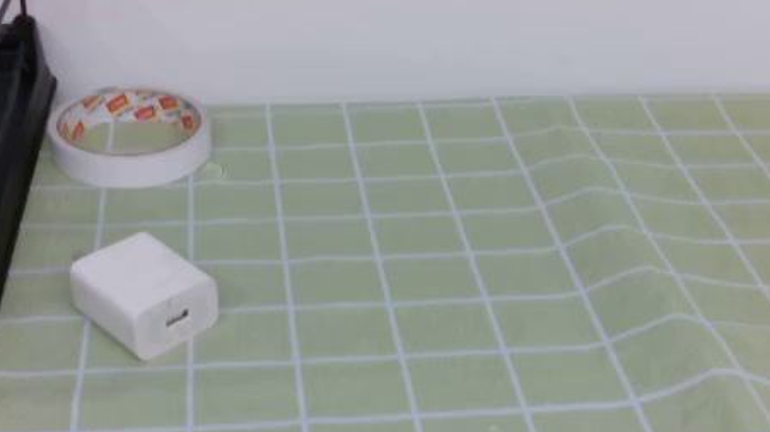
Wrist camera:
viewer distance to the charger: 0.468 metres
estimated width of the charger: 0.061 metres
